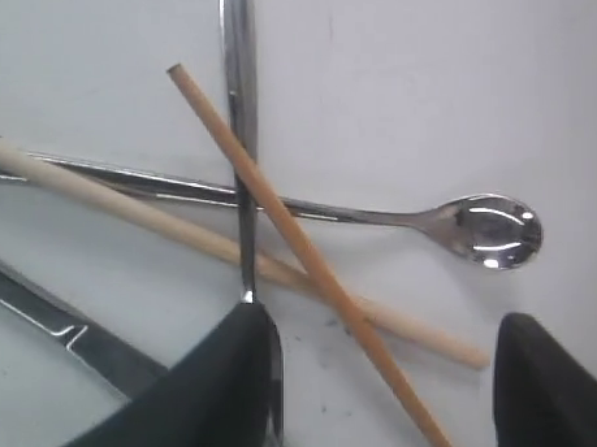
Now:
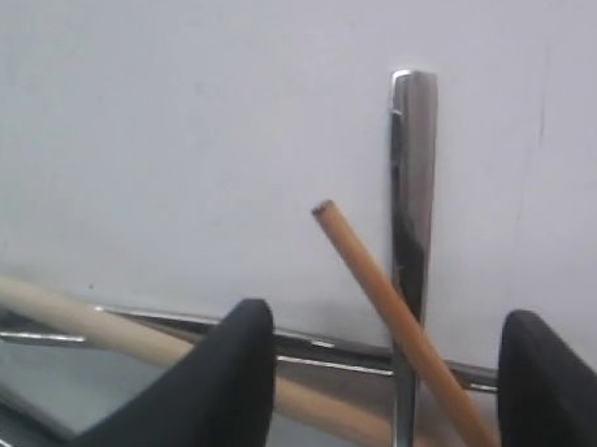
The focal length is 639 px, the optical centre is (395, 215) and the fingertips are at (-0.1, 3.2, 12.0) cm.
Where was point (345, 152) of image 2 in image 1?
[189, 42]
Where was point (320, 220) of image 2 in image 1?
[172, 76]
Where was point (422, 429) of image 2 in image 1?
[262, 248]
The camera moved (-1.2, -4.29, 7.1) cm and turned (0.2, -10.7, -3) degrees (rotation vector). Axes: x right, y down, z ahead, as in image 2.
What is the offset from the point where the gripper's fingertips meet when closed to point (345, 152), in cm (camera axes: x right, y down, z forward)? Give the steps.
Match in image 1: (189, 42)
Lens distortion: small
Corrected for the turn = (189, 42) rotated by (-0.2, 10.7, 3) degrees = (323, 44)
Parallax in y = 44 − 152 = -108 px
Pixels from centre = 44 − 215 = -171 px
Depth = (focal length × move down − pixels from centre × move ahead) / parallax = (639 × (-4.29) − (-171) × 7.1) / (-108) = (-2741.31 − (-1214.1)) / (-108) = -1527.21 / (-108) = 14.1 cm
Right of the camera = (x − centre x) × depth / focal length = (345 − 395) × 14.1 / 639 = -1.1 cm
Down from the camera = (y − centre y) × depth / focal length = (152 − 215) × 14.1 / 639 = -1.4 cm
Offset = (right, down, depth) − fingertips = (-1.1, -1.4, 14.1) − (-0.1, 3.2, 12.0) = (-1.0, -4.6, 2.1) cm
If I closed now, would that point be between the fingertips? no
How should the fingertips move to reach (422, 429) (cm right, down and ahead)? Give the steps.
Match in image 1: (262, 248)
Lens distortion: small
Corrected for the turn = (262, 248) rotated by (-0.2, 10.7, 3) degrees = (382, 246)
Parallax in y = 246 − 429 = -183 px
Pixels from centre = 246 − 215 = 31 px
Depth = (focal length × move down − pixels from centre × move ahead) / parallax = (639 × (-4.29) − 31 × 7.1) / (-183) = (-2741.31 − 220.1) / (-183) = -2961.41 / (-183) = 16.2 cm
Right of the camera = (x − centre x) × depth / focal length = (422 − 395) × 16.2 / 639 = 0.7 cm
Down from the camera = (y − centre y) × depth / focal length = (429 − 215) × 16.2 / 639 = 5.4 cm
Offset = (right, down, depth) − fingertips = (0.7, 5.4, 16.2) − (-0.1, 3.2, 12.0) = (0.8, 2.2, 4.2) cm
If I closed now, would that point be between the fingertips? no
